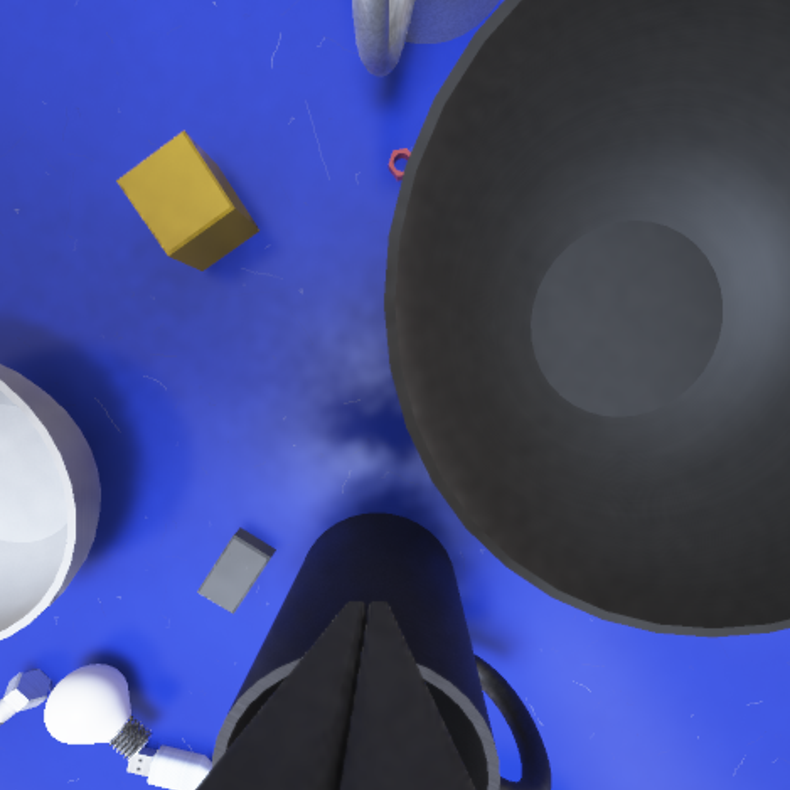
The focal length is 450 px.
The separation between the fingertips and the block located at (187, 202) measures fifteen centimetres.
Laterally, the bowl located at (652, 292) lies away from the gripper tips by eleven centimetres to the right.
Projected onto the approach axis, the distance from the fingertips to the bowl located at (0, 501) comes to nine centimetres.
The distance from the fingertips to the bulb located at (95, 711) is seventeen centimetres.
Relative to the gripper, the plug located at (170, 767) is on the left.
The block located at (236, 570) lies to the gripper's left.
Relative to my fingers, the bolt located at (16, 699) is on my left.
